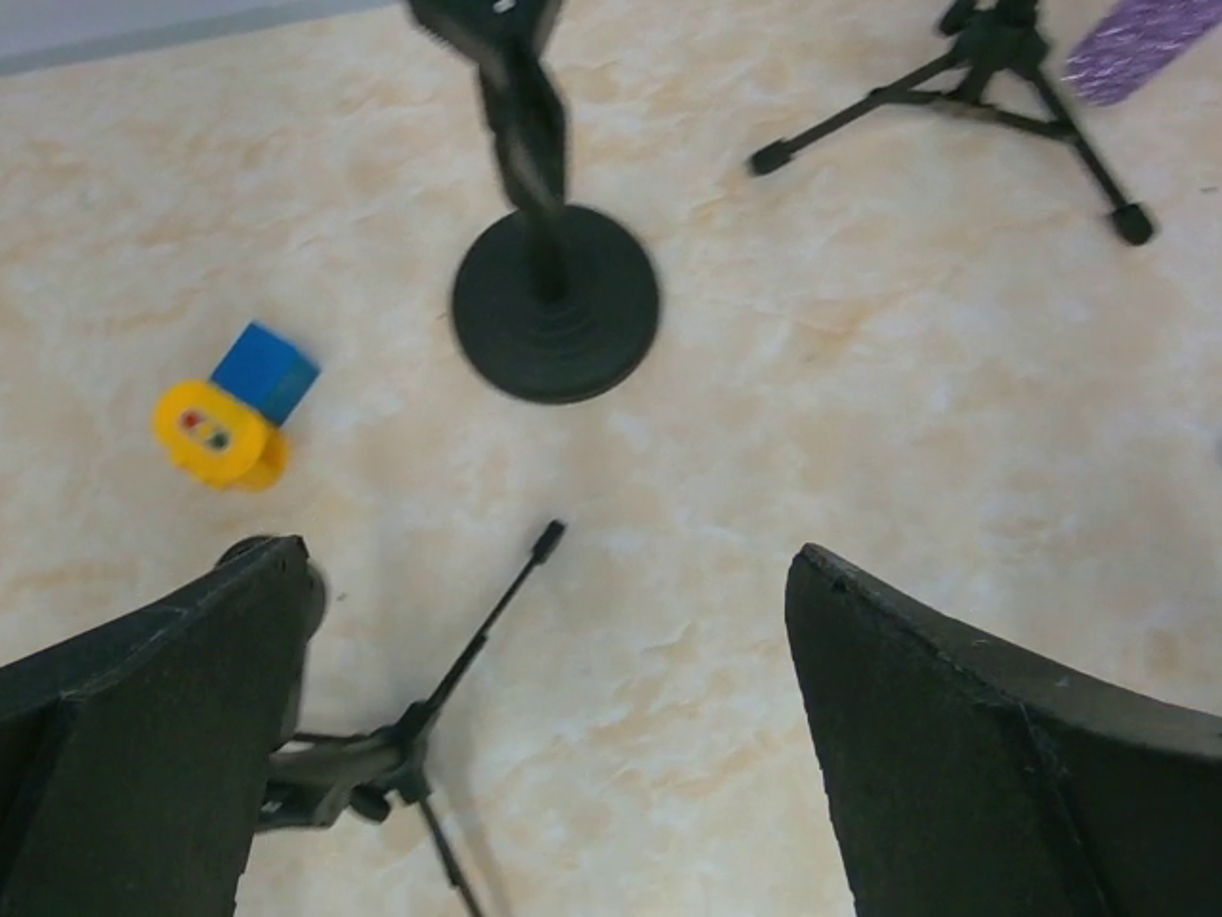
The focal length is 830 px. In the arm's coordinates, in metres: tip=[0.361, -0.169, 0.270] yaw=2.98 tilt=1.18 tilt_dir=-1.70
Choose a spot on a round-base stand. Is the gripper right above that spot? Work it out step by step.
Round-base stand: pixel (558, 308)
Spot straight below the gripper: (588, 663)
Gap right in the picture ≈ -0.011 m
Gap up in the picture ≈ 0.172 m
Picture right, in the arm's axes = (cos(yaw), sin(yaw)) = (cos(2.98), sin(2.98)) = (-0.987, 0.161)
Picture up, in the arm's axes = (-sin(yaw), cos(yaw)) = (-0.161, -0.987)
Move = gap right · picture right + gap up · picture up = -0.011 · (-0.987, 0.161) + 0.172 · (-0.161, -0.987) = (-0.017, -0.172) m
New position = tip + move = (0.361, -0.169) + (-0.017, -0.172) = (0.344, -0.341) m
Length of the move = √((-0.017)² + (-0.172)²) = 0.173 m
Lined up (within 0.02 m)? 0.173 ≥ 0.02, so no
